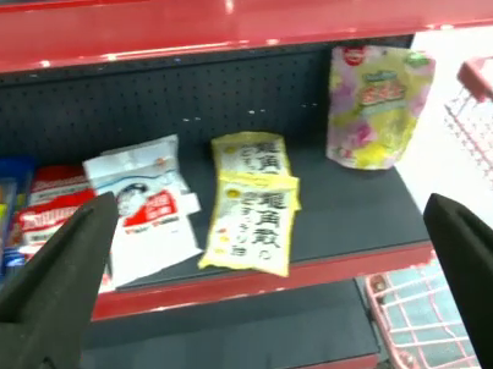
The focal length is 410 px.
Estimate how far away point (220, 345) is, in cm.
94.3
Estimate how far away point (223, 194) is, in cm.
67.2
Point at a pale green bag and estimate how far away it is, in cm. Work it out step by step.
Position in the image: (376, 104)
Opposite edges: (377, 169), (383, 47)
Size in the image = sqrt((383 - 377)^2 + (169 - 47)^2) = 122 px
Physical size ≈ 20.0 cm
Depth = focal length * physical size / size in the image = 410 * 20.0 / 122 = 67.2 cm
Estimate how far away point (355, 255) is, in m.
0.648
